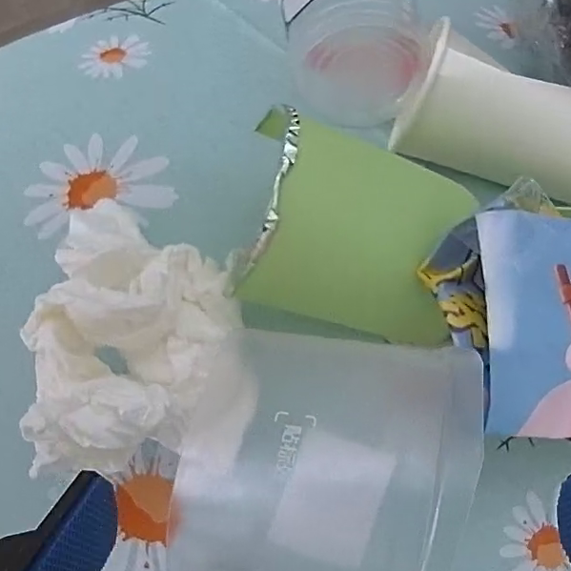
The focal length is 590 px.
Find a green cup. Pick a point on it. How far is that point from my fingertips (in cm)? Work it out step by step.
Where the fingertips would meet: pixel (334, 477), depth ≈ 12.9 cm
Green cup: pixel (356, 217), depth ≈ 17.4 cm
Forward = object depth − fingertip depth = 17.4 − 12.9 = 4.5 cm
Right of the fingertips ≈ 0.7 cm
Down from the fingertips ≈ -6.6 cm
Straight-line distance = √(forward² + right² + down²) = √(4.5² + 0.7² + (-6.6)²) = 8.0 cm
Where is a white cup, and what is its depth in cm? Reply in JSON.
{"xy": [493, 123], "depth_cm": 21.1}
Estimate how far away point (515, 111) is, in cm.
20.8
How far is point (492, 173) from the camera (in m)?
0.236
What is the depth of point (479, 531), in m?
0.173
